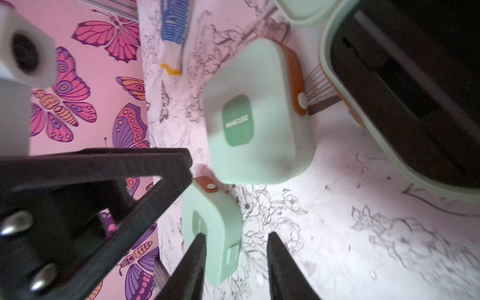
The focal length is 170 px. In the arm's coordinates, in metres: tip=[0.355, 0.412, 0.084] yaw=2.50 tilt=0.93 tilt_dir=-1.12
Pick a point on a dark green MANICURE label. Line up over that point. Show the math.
Dark green MANICURE label: pixel (237, 108)
Spot straight below the gripper: (303, 206)
Gap right in the image ≈ -0.048 m
Gap up in the image ≈ 0.076 m
Image right, in the arm's axes = (cos(yaw), sin(yaw)) = (cos(2.50), sin(2.50)) = (-0.801, 0.598)
Image up, in the arm's axes = (-sin(yaw), cos(yaw)) = (-0.598, -0.801)
Move = gap right × image right + gap up × image up = -0.048 × (-0.801, 0.598) + 0.076 × (-0.598, -0.801) = (-0.007, -0.090) m
New position = tip + move = (0.355, 0.412) + (-0.007, -0.090) = (0.348, 0.322) m
Length of the move = √((-0.007)² + (-0.090)²) = 0.090 m
Lined up to begin with (within 0.02 m)? 0.090 ≥ 0.02, so no
